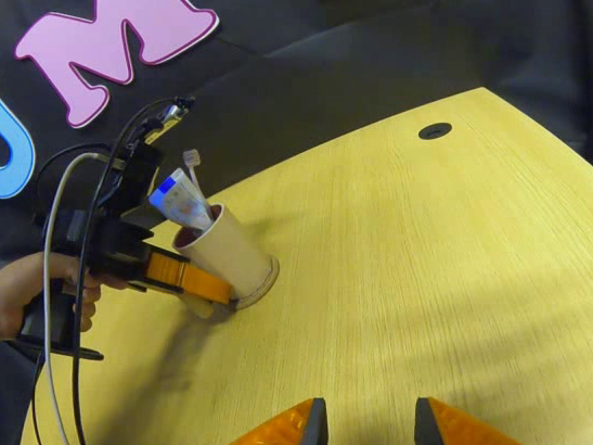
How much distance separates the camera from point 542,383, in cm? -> 14.9
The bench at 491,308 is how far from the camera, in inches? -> 8.5
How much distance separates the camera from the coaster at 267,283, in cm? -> 39.1
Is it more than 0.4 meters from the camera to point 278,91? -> yep
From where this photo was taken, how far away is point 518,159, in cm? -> 32.9
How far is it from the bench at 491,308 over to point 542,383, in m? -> 0.078
